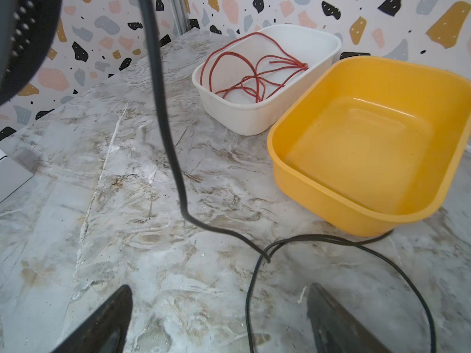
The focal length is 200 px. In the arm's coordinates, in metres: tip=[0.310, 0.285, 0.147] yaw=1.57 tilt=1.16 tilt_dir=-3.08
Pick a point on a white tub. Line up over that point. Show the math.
White tub: pixel (247, 117)
Spot straight below the gripper: (238, 326)
Gap right in the image ≈ 0.033 m
Gap up in the image ≈ 0.225 m
Image right, in the arm's axes = (cos(yaw), sin(yaw)) = (cos(1.57), sin(1.57)) = (0.001, 1.000)
Image up, in the arm's axes = (-sin(yaw), cos(yaw)) = (-1.000, 0.001)
Move = gap right × image right + gap up × image up = 0.033 × (0.001, 1.000) + 0.225 × (-1.000, 0.001) = (-0.225, 0.033) m
Target = tip + move = (0.310, 0.285) + (-0.225, 0.033) = (0.085, 0.318) m
Length of the move = √((-0.225)² + 0.033²) = 0.227 m
Already lined up (within 0.02 m)? 0.227 ≥ 0.02, so no
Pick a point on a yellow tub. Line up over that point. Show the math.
Yellow tub: pixel (366, 145)
Spot straight below the gripper: (238, 326)
Gap right in the image ≈ 0.194 m
Gap up in the image ≈ 0.192 m
Image right, in the arm's axes = (cos(yaw), sin(yaw)) = (cos(1.57), sin(1.57)) = (0.001, 1.000)
Image up, in the arm's axes = (-sin(yaw), cos(yaw)) = (-1.000, 0.001)
Move = gap right × image right + gap up × image up = 0.194 × (0.001, 1.000) + 0.192 × (-1.000, 0.001) = (-0.192, 0.194) m
Target = tip + move = (0.310, 0.285) + (-0.192, 0.194) = (0.118, 0.479) m
Length of the move = √((-0.192)² + 0.194²) = 0.273 m
Already lined up (within 0.02 m)? 0.273 ≥ 0.02, so no
